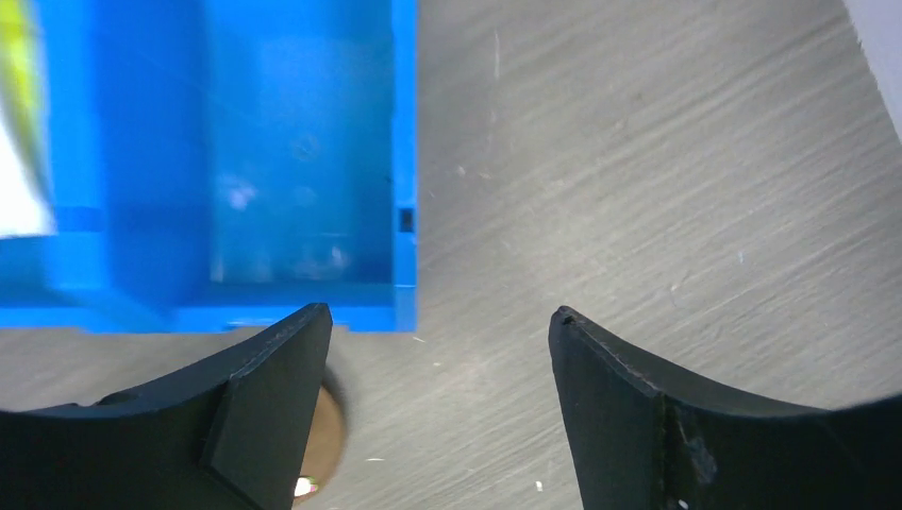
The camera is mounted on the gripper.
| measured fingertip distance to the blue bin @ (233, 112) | 23.8 cm. |
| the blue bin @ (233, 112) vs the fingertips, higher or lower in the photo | Higher. |
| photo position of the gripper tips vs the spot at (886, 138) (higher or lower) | Lower. |
